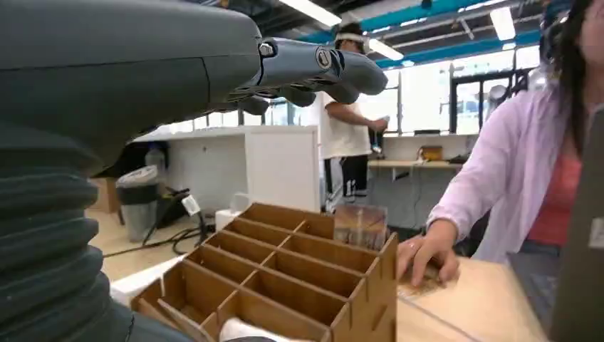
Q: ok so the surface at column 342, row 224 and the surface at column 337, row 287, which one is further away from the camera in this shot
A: the surface at column 342, row 224
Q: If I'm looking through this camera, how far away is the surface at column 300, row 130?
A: about 56.3 cm
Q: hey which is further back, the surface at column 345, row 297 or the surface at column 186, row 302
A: the surface at column 186, row 302
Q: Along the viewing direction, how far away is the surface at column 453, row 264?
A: about 41.3 cm
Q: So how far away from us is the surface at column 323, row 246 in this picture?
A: about 26.6 cm
